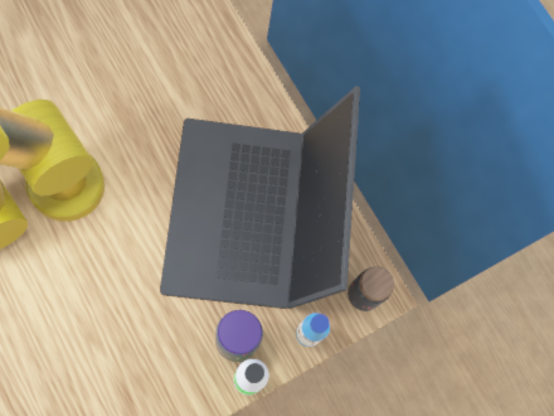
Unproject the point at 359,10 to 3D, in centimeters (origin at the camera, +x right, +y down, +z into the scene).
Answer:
(20.1, -47.8, 166.1)

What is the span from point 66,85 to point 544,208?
0.969m

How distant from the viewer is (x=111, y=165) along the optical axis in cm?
124.8

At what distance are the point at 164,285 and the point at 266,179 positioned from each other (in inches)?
10.76

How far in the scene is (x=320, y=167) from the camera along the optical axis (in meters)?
1.178

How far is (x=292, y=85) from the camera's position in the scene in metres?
2.281

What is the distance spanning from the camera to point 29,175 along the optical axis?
1017 mm

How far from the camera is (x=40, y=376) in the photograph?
3.662ft

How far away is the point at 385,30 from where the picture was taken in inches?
62.62

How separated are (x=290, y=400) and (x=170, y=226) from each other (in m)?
0.941

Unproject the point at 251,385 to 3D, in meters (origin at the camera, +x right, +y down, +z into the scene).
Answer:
(-0.040, 0.275, 1.023)

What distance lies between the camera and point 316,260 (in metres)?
1.108

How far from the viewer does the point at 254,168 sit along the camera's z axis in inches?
49.70

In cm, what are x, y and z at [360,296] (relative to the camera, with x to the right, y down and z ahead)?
(14.4, 15.3, 113.6)

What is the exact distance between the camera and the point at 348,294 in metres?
1.207

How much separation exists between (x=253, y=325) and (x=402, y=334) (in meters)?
1.084
